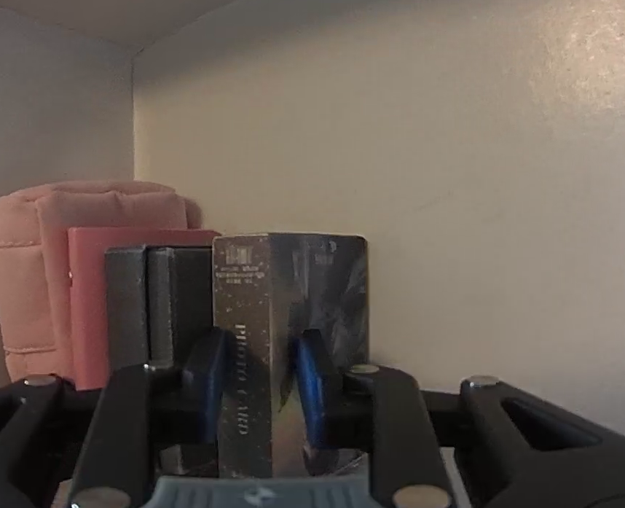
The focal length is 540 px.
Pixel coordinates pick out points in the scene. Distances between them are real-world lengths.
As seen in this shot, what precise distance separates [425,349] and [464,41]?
0.364 feet

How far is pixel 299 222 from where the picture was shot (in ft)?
0.71

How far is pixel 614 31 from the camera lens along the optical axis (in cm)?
15.4

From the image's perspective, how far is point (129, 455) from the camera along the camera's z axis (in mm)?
68

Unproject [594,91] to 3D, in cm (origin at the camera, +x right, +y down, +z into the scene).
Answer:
(9.6, -5.2, 16.0)

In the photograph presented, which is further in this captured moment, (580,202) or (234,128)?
(234,128)

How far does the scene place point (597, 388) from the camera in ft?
0.52

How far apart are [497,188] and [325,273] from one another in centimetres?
6.7

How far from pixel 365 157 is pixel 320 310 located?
0.07 meters

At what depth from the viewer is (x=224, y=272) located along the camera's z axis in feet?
0.49

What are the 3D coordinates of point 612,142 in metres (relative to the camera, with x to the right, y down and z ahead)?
(0.099, -0.034, 0.158)

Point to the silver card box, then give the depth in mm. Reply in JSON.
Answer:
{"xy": [266, 343], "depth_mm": 142}

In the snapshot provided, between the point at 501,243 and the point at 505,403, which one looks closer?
the point at 505,403

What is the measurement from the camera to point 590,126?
16.1 centimetres

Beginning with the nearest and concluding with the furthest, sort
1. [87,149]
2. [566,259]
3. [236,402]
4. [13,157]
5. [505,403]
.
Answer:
[505,403]
[236,402]
[566,259]
[13,157]
[87,149]

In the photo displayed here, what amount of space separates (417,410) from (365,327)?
11.3 centimetres

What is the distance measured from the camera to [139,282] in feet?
0.53

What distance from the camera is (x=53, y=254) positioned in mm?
178
